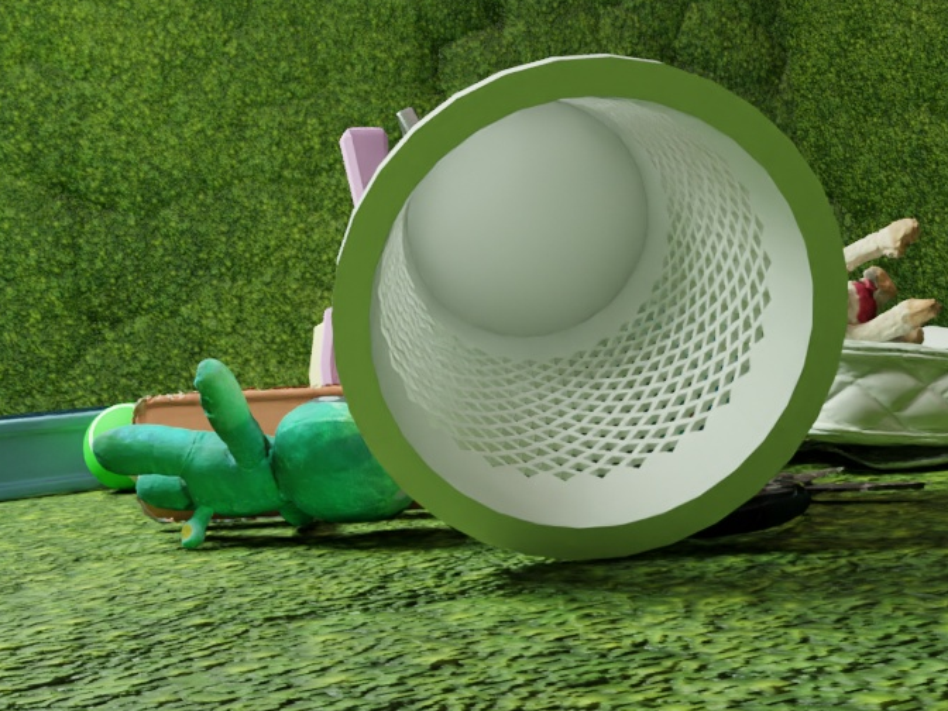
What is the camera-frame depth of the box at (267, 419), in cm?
70.3
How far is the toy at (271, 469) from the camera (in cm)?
62.7
